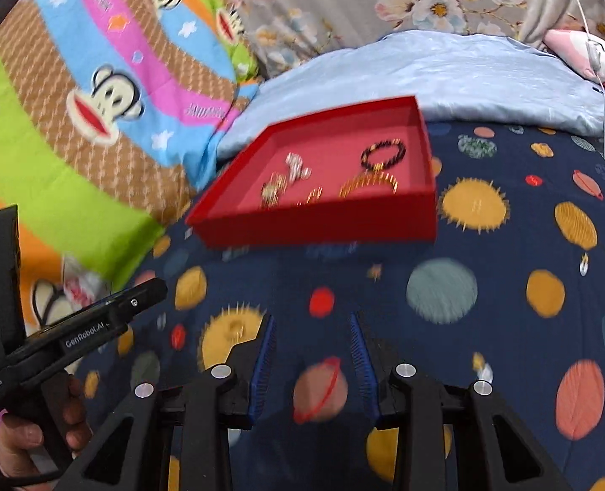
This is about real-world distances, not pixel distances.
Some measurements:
Could you work out the distance between point (404, 350) and point (180, 271)?
about 25.6 cm

Looking at this photo, would you say point (381, 130) is nearer to the camera than point (404, 350)?
no

Straight-line distance, point (184, 75) to point (186, 141)?
about 30.6 cm

How far is point (180, 271) from where the picture was taken?
about 28.7 cm

How far away from the viewer does point (98, 318) sit?
about 10.6 cm

What distance separates point (184, 75) from the camera?
about 57.7 cm

Estimate the distance between the camera and point (186, 141).
about 47.7 cm

What's the depth to point (203, 65)?
about 60.5 cm

